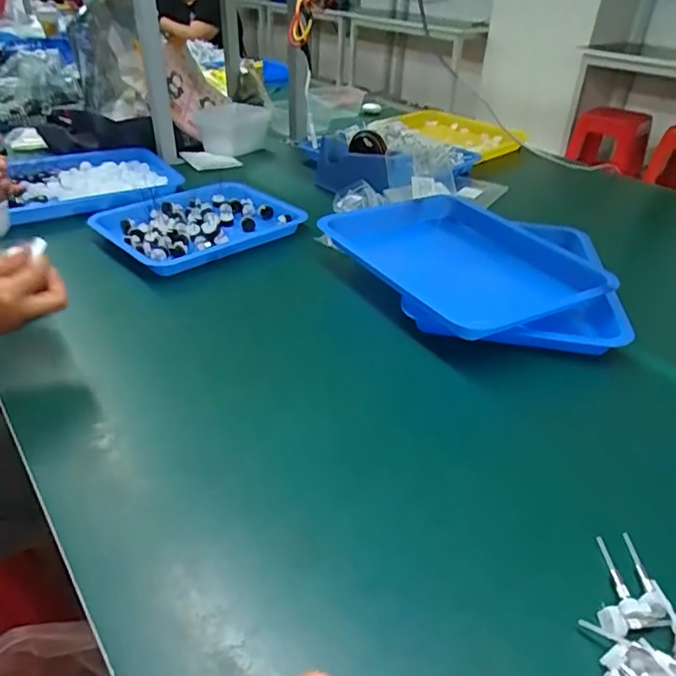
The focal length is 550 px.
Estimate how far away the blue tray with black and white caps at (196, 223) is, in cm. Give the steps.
Edge pixels: (87, 223), (306, 213)
Physical size ≈ 35.0 cm
Apparent size = √((306 − 87)² + (223 − 213)²) = 219 px
Depth = focal length × physical size ÷ apparent size = 550 × 35.0 ÷ 219 = 87.9 cm
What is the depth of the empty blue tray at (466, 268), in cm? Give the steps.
Edge pixels: (317, 221), (617, 283)
Physical size ≈ 41.5 cm
Apparent size = √((617 − 317)² + (283 − 221)²) = 306 px
Depth = focal length × physical size ÷ apparent size = 550 × 41.5 ÷ 306 = 74.6 cm
